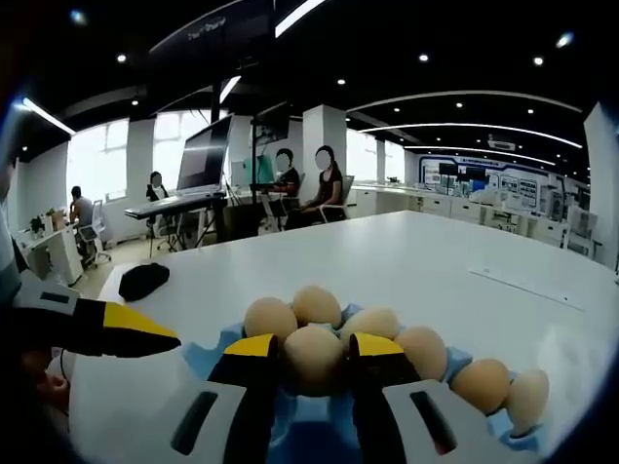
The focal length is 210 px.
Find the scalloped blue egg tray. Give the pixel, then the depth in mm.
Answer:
(208, 356), 122 mm

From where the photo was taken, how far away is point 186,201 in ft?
1.547

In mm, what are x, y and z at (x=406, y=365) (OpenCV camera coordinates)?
(40, 55, 65)

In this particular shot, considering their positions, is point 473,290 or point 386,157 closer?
point 473,290

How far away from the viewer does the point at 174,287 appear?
0.875 feet

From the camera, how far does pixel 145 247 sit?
2918 mm

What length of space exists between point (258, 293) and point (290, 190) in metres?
2.287

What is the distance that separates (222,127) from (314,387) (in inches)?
26.92

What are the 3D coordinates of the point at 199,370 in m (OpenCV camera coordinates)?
(-0.079, 0.097, 0.106)

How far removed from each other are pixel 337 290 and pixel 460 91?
4.268 metres

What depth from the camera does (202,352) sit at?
0.400 feet

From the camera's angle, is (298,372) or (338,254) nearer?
(298,372)

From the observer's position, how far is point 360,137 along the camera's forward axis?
5750mm

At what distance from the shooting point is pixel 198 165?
2.037 ft

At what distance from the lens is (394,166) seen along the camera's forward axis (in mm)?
5814

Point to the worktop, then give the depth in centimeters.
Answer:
(437, 260), 35.4 centimeters

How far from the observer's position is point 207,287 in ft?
0.902

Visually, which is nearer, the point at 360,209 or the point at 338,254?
the point at 338,254

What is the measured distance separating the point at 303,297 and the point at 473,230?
744 mm
